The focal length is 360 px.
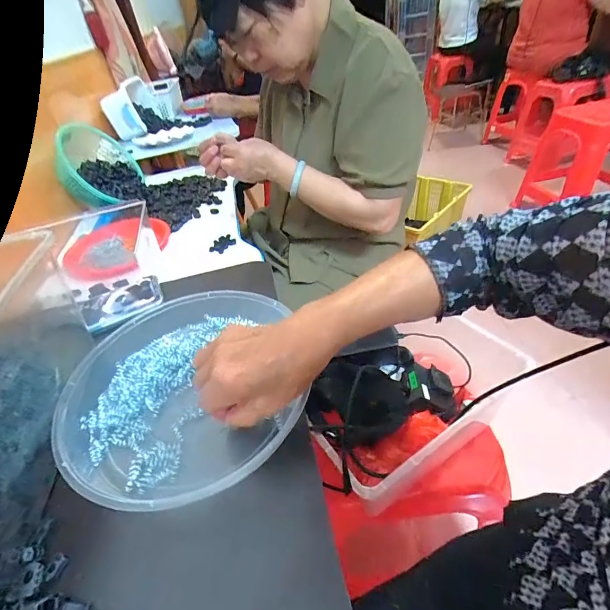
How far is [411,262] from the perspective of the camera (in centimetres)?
31.7

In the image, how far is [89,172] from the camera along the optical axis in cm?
100.6

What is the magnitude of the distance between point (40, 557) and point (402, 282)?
348 mm

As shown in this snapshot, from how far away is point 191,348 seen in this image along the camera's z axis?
0.40m

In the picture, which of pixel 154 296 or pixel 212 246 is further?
pixel 212 246

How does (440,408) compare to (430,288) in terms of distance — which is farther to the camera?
(440,408)

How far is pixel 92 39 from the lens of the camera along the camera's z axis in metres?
1.46

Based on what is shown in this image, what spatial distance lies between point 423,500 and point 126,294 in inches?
20.33

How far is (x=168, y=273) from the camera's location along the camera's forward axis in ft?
2.40

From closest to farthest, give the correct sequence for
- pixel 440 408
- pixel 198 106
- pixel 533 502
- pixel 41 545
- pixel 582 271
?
pixel 582 271 < pixel 41 545 < pixel 533 502 < pixel 440 408 < pixel 198 106

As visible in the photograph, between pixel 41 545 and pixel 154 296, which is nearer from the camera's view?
pixel 41 545

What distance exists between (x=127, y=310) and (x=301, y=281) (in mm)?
396

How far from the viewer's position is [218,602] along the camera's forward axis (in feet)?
0.91

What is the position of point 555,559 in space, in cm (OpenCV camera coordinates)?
(18.3, 18.7, 27.2)

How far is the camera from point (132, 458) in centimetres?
31.2

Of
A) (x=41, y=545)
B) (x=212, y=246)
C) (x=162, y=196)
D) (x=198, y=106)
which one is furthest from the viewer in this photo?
(x=198, y=106)

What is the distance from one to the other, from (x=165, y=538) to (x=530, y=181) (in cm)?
228.9

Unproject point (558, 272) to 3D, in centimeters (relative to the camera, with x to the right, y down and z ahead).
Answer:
(17.6, -2.2, 25.7)

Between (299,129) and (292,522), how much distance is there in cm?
73.6

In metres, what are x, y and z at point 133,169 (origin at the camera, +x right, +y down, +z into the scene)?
(-0.525, -0.414, 1.090)

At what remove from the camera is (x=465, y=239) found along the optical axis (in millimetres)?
317

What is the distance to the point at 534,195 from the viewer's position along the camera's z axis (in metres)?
2.00

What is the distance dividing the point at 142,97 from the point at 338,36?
116.3 cm
